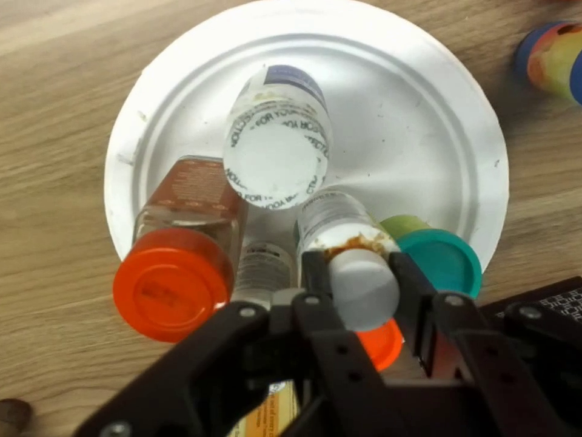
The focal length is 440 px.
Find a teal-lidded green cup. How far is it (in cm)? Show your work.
Position in the image: (441, 260)
Edges: (406, 215), (477, 295)
Apparent size = sqrt((477 - 406)^2 + (295 - 215)^2) = 107 px
Real size ≈ 5.5 cm
Depth = focal length * real size / apparent size = 440 * 5.5 / 107 = 22.6 cm
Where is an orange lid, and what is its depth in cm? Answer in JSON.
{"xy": [382, 345], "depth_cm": 23.7}
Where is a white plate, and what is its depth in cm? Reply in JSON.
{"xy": [445, 116], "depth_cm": 22.2}
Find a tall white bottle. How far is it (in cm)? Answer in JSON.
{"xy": [333, 216], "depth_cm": 18.4}
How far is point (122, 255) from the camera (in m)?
0.255
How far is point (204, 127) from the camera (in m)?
0.242
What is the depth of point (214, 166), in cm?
23.4
